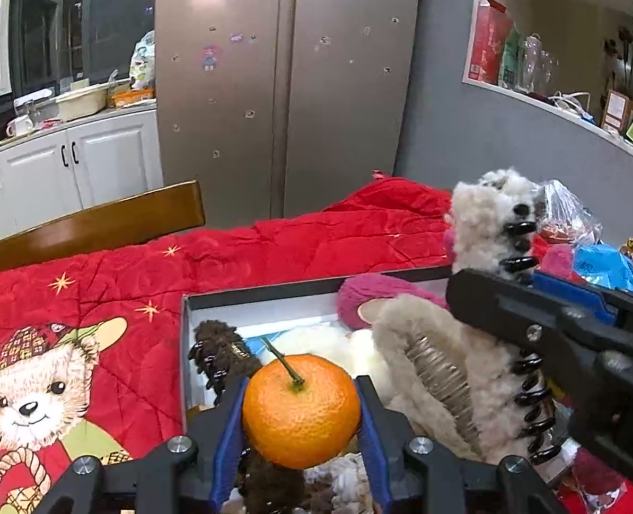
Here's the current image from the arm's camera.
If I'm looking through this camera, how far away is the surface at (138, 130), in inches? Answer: 48.5
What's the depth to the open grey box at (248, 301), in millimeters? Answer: 245
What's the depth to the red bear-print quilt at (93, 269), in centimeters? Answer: 29.4
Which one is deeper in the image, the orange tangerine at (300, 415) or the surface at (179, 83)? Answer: surface at (179, 83)
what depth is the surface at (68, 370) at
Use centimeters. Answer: 19.3
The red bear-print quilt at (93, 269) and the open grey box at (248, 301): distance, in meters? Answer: 0.197
